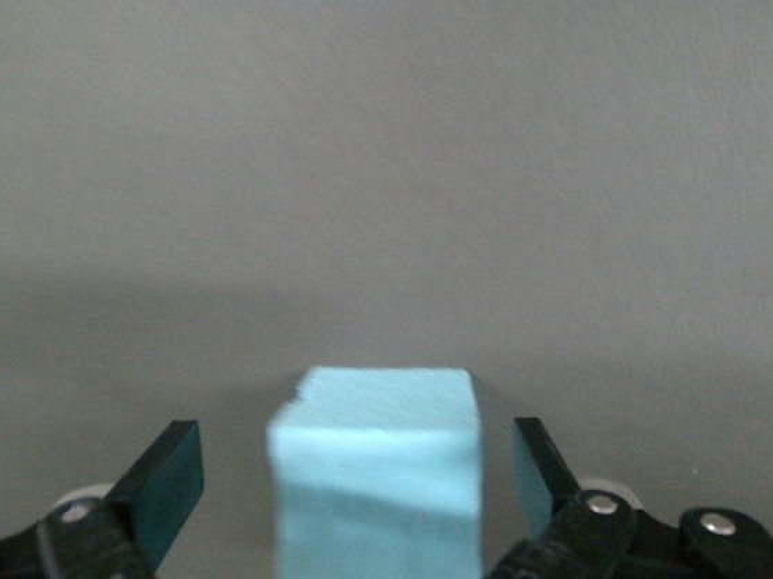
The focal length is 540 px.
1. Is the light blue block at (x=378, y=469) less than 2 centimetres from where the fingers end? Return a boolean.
true
